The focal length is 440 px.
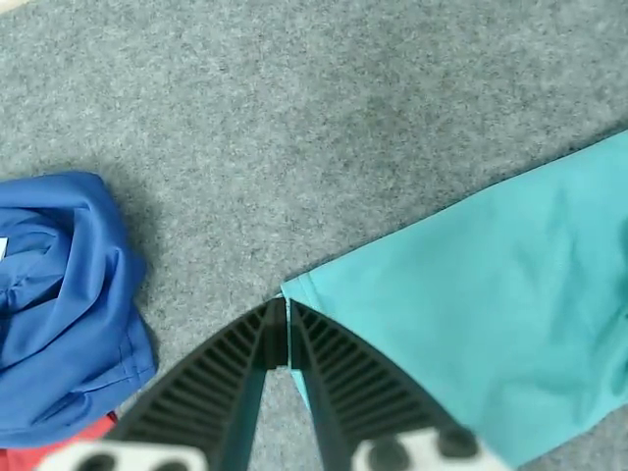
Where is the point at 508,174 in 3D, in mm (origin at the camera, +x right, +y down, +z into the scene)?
(116, -37, 261)

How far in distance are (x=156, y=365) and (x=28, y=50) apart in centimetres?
22.7

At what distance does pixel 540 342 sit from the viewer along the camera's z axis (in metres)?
0.250

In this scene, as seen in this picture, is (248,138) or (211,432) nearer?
(211,432)

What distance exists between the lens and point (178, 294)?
28.0 centimetres

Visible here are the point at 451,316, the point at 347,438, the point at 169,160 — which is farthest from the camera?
the point at 169,160

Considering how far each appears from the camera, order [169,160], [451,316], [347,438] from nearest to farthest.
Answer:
[347,438]
[451,316]
[169,160]

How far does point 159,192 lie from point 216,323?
0.298 feet

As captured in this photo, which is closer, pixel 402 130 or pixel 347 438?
pixel 347 438

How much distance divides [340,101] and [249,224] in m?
0.095

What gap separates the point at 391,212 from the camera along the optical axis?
268 millimetres

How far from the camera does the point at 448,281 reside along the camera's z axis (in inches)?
10.18

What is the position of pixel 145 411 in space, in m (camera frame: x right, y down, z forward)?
(-0.032, 0.034, 0.087)

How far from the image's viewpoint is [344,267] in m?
0.267

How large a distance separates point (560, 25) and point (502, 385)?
21.2 centimetres

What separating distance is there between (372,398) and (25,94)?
0.318 metres

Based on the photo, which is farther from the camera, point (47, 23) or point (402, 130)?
point (47, 23)

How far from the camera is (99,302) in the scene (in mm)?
247

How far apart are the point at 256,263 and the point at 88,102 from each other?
0.506ft

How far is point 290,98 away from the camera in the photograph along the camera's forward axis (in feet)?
0.911

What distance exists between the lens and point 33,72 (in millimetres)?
297

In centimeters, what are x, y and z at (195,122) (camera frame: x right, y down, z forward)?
(-7.4, -7.3, 28.4)

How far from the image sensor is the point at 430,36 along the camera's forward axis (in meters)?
0.270
